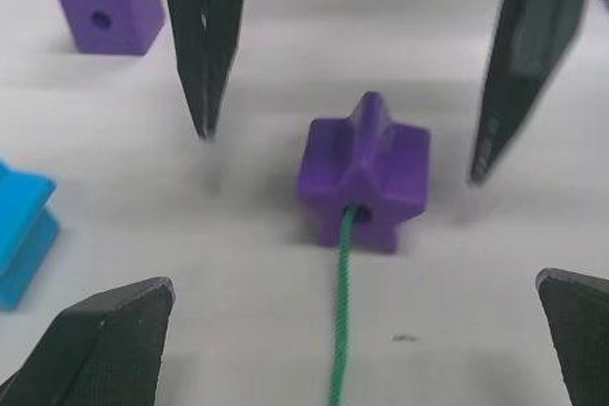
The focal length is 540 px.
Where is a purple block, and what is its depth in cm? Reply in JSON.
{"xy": [367, 161], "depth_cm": 12.0}
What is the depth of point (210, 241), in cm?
14.1
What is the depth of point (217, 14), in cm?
13.4
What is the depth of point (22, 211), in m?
0.12
